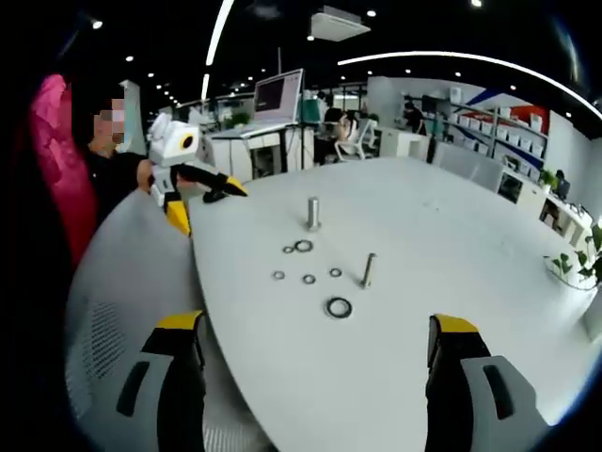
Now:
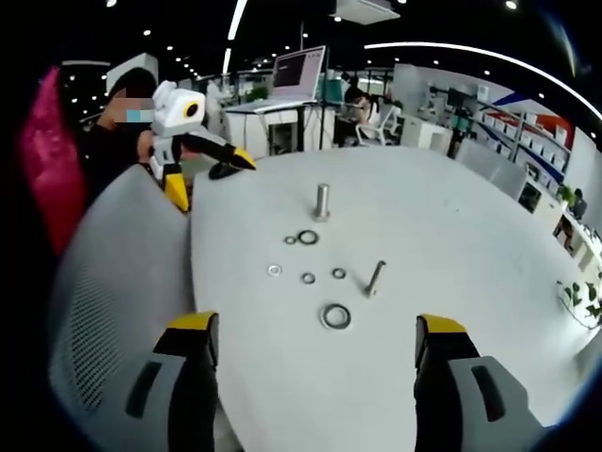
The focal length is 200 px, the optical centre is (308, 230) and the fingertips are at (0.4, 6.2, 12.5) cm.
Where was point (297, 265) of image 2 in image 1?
[297, 269]
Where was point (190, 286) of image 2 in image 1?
[200, 296]
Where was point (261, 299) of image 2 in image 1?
[269, 301]
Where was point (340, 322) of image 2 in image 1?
[342, 312]
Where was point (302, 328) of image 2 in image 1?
[308, 321]
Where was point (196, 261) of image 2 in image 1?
[202, 274]
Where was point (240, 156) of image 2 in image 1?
[232, 184]
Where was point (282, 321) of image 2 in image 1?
[291, 317]
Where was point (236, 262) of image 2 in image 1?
[241, 272]
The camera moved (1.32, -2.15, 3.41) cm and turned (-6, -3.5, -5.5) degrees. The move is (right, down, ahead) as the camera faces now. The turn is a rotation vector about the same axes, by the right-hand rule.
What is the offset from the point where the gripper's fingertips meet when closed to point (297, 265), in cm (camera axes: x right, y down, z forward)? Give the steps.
Same point in image 1: (297, 269)
Lens distortion: small
With the camera's turn undone = (297, 269) rotated by (6, 3.5, 5.5) degrees = (307, 247)
Parallax in y = 247 − 265 = -18 px
Pixels from centre = 247 − 230 = 17 px
Depth = (focal length × move down − pixels from centre × move ahead) ÷ parallax = (200 × (-2.15) − 17 × 3.41) ÷ (-18) = (-430 − 57.97) ÷ (-18) = -487.97 ÷ (-18) = 27.1 cm
Right of the camera = (x − centre x) × depth ÷ focal length = (297 − 308) × 27.1 ÷ 200 = -1.5 cm
Down from the camera = (y − centre y) × depth ÷ focal length = (265 − 230) × 27.1 ÷ 200 = 4.7 cm
From the fingertips = (right, down, depth) − fingertips = (-1.5, 4.7, 27.1) − (0.4, 6.2, 12.5) = (-1.9, -1.5, 14.6) cm
Between the fingers? no
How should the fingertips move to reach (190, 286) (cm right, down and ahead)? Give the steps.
Same point in image 1: (200, 296)
Lens distortion: too large to triangulate
Depth by eye ≈ 24.7 cm
Right of the camera ≈ -17.3 cm
Down from the camera ≈ 8.3 cm
From the fingertips = (right, down, depth) − fingertips = (-17.3, 8.3, 24.7) − (0.4, 6.2, 12.5) = (-17.7, 2.1, 12.2) cm
Between the fingers? no
